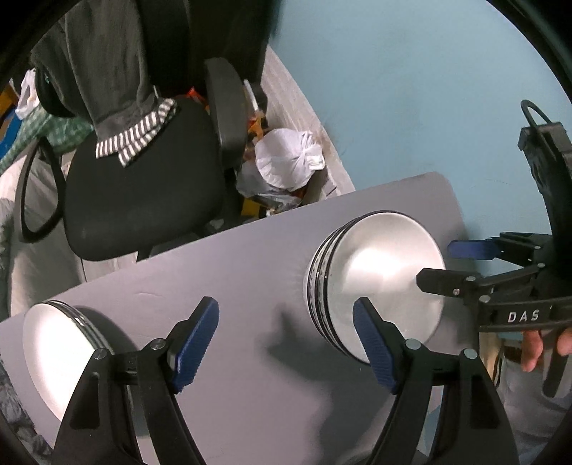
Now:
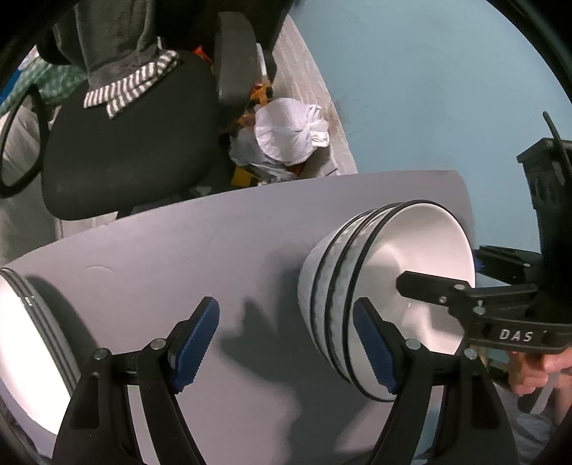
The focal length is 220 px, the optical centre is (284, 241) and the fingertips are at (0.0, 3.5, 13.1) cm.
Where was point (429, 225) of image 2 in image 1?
[393, 232]
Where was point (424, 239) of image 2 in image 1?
[394, 240]
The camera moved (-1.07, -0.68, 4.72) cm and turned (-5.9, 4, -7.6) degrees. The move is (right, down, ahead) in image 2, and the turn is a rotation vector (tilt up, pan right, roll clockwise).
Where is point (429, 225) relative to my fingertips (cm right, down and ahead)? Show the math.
In image 1: (393, 232)
Lens distortion: too large to triangulate
Depth ≈ 11.2 cm
Right of the camera ≈ 8.8 cm
Down from the camera ≈ -0.9 cm
Offset = (right, down, depth) - fingertips = (8.8, -0.9, 11.2) - (0.0, 3.5, 13.1) = (8.8, -4.4, -1.9) cm
Between the fingers? no
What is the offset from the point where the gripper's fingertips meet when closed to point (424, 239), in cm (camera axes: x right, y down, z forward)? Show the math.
In image 1: (394, 240)
Lens distortion: too large to triangulate
Depth ≈ 12.2 cm
Right of the camera ≈ 9.1 cm
Down from the camera ≈ -0.1 cm
Offset = (right, down, depth) - fingertips = (9.1, -0.1, 12.2) - (0.0, 3.5, 13.1) = (9.1, -3.6, -0.9) cm
Between the fingers? no
